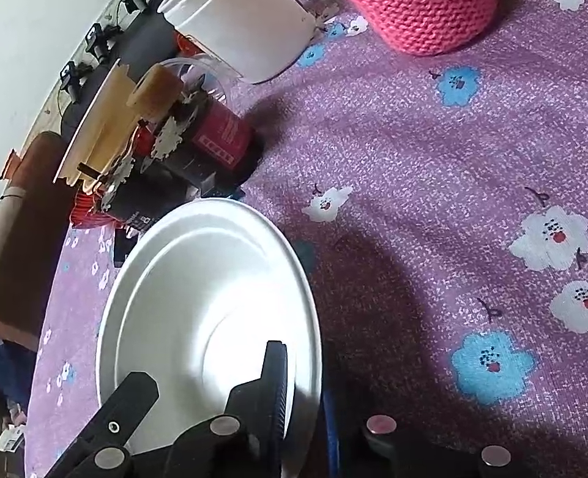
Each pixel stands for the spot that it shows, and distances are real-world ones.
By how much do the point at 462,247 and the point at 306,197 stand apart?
8.7 centimetres

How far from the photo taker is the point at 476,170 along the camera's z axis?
0.127 m

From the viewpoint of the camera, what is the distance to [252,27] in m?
0.241

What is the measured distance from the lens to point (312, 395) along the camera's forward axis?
88 mm

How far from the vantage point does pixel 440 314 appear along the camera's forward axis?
115 mm

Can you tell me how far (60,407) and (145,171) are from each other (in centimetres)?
27.1

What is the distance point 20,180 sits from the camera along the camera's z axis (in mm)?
1281

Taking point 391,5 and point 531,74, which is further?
point 391,5

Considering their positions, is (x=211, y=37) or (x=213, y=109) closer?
(x=213, y=109)

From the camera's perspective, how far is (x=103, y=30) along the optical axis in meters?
1.176

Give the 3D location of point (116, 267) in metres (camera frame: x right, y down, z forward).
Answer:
(-0.165, 0.025, 0.322)

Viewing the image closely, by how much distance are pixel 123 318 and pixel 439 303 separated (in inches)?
5.60

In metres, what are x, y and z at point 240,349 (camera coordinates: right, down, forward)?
(-0.024, 0.049, 0.164)

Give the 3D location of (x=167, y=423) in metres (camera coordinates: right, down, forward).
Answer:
(-0.058, 0.085, 0.152)

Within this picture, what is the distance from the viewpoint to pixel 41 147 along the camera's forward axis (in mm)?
1429

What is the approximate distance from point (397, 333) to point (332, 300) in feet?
0.106

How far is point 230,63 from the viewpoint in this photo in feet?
0.876

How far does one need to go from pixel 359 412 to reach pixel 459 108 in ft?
0.420

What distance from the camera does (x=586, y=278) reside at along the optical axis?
0.088 meters

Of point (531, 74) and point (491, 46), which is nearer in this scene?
point (531, 74)

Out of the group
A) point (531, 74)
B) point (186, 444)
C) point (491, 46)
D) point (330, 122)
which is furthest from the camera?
point (330, 122)

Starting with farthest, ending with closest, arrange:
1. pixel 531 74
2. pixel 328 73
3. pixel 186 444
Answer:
pixel 328 73, pixel 531 74, pixel 186 444

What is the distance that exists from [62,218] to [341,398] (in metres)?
1.629
